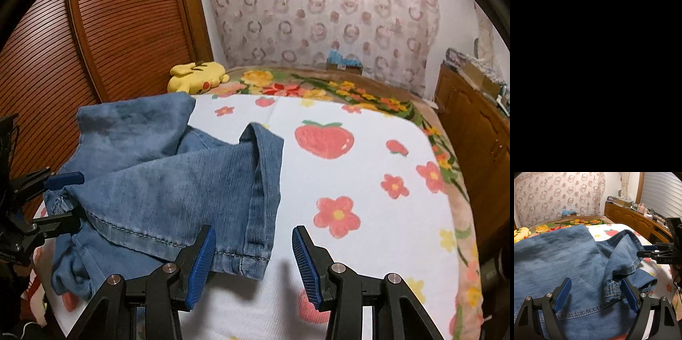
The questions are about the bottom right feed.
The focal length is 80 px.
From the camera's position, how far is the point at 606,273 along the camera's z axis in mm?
131

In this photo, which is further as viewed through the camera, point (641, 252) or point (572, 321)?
point (641, 252)

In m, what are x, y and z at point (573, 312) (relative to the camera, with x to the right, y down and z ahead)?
(-0.041, 0.095, 0.106)

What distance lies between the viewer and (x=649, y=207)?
1.29 metres

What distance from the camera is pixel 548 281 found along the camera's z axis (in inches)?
5.13

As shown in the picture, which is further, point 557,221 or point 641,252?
point 557,221

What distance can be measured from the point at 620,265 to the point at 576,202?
2.02 meters

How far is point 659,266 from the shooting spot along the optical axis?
0.793ft

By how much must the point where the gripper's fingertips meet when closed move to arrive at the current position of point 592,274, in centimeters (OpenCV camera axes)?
(-0.7, 0.0, 3.3)

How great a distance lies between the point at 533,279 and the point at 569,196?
200.2 centimetres

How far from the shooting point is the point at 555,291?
0.07 meters

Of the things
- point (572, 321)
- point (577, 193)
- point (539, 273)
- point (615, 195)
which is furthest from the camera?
point (615, 195)

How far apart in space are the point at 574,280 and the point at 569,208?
199.7cm

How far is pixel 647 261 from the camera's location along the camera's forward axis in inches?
9.84

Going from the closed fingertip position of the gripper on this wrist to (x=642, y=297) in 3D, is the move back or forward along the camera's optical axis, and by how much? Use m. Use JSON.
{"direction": "back", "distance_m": 0.064}

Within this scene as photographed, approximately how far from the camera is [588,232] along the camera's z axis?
0.22 m

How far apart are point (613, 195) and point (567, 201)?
1271mm

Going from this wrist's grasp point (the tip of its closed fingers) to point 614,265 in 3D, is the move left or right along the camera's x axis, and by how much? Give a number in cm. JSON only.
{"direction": "right", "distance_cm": 3.4}

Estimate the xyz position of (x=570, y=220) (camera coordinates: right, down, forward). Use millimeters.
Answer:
(-431, -560, 1142)

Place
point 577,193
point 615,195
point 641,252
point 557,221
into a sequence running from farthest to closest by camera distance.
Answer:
1. point 615,195
2. point 577,193
3. point 557,221
4. point 641,252

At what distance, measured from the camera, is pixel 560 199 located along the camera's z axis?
137.1cm

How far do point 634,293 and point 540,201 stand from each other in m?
2.10

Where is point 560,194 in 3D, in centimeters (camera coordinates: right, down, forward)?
(-82.0, -140.5, 127.9)

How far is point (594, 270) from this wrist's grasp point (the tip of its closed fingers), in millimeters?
42

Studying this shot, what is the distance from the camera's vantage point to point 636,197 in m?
1.39

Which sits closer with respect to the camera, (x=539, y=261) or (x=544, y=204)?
(x=539, y=261)

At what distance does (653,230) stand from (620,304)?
4.652 feet
